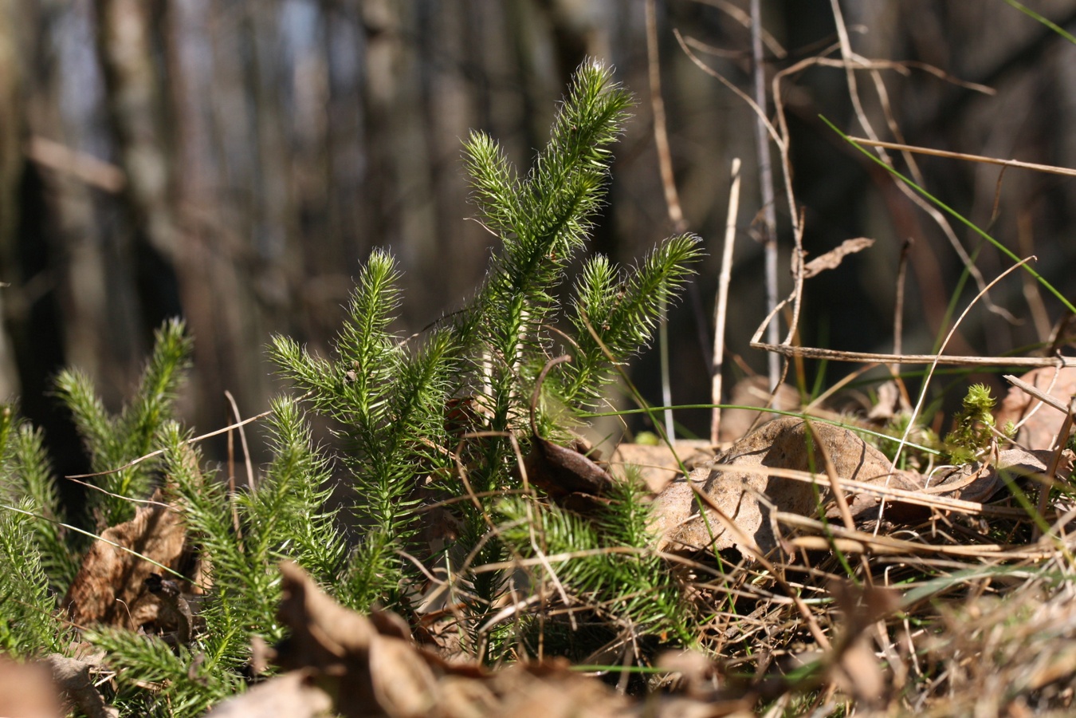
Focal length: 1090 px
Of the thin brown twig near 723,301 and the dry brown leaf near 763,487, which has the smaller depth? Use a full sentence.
In the depth comparison of the thin brown twig near 723,301 and the dry brown leaf near 763,487, the closer one is the dry brown leaf.

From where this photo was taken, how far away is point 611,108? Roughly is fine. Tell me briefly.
The depth at point 611,108 is 0.23 m.

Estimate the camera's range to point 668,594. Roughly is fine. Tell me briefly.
The range from the camera to point 668,594 is 0.22 m.

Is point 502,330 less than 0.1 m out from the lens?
No

